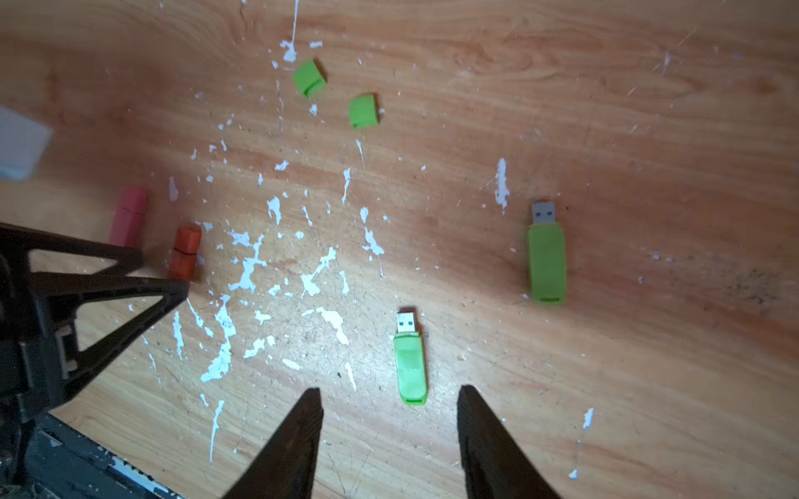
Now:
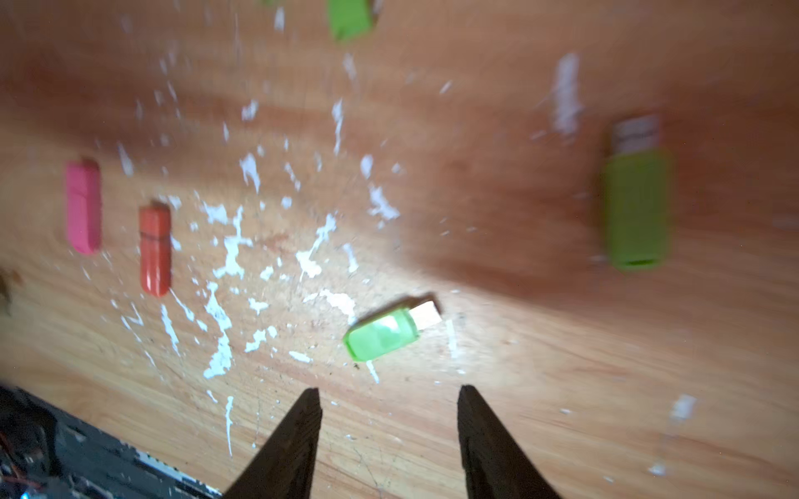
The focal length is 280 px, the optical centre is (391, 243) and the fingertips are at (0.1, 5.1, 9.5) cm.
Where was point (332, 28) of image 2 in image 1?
[350, 120]
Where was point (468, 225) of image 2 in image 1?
[435, 264]
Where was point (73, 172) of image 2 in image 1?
[127, 194]
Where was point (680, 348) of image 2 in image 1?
[583, 369]
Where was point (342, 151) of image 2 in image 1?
[347, 202]
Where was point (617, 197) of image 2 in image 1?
[533, 253]
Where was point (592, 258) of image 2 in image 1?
[520, 295]
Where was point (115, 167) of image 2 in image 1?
[162, 194]
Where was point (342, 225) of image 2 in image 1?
[341, 256]
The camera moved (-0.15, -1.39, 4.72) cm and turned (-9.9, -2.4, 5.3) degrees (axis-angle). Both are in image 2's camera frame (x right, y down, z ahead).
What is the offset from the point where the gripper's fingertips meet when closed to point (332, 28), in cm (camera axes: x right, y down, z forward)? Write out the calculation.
Same point in image 1: (350, 120)
Lens distortion: small
Without the rotation = (350, 120) rotated by (9.9, 2.4, -5.3) degrees = (344, 62)
Shift in y = 62 - 28 = 34 px
Pixels from centre = 62 - 243 = -181 px
Depth = (focal length × move down - pixels from centre × move ahead) / shift = (280 × (-1.39) - (-181) × 4.72) / 34 = (-389.2 - (-854.32)) / 34 = 465.12 / 34 = 13.7 cm
Right of the camera ≈ -2.9 cm
Down from the camera ≈ -9.8 cm
From the fingertips = (right, down, depth) - fingertips = (-2.9, -9.8, 13.7) - (0.1, 5.1, 9.5) = (-3.0, -14.9, 4.2) cm
Between the fingers? no
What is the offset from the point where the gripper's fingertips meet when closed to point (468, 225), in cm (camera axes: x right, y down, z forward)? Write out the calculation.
Same point in image 1: (435, 264)
Lens distortion: small
Without the rotation = (435, 264) rotated by (9.9, 2.4, -5.3) degrees = (447, 211)
Shift in x = 447 - 468 = -21 px
Pixels from centre = 447 - 391 = 56 px
Depth = (focal length × move right - pixels from centre × move ahead) / shift = (280 × (-0.15) - 56 × 4.72) / (-21) = (-42 - 264.32) / (-21) = -306.32 / (-21) = 14.6 cm
Right of the camera = (x - centre x) × depth / focal length = (468 - 391) × 14.6 / 280 = 4.0 cm
Down from the camera = (y - centre y) × depth / focal length = (225 - 243) × 14.6 / 280 = -0.9 cm
From the fingertips = (right, down, depth) - fingertips = (4.0, -0.9, 14.6) - (0.1, 5.1, 9.5) = (3.9, -6.0, 5.1) cm
Between the fingers? no
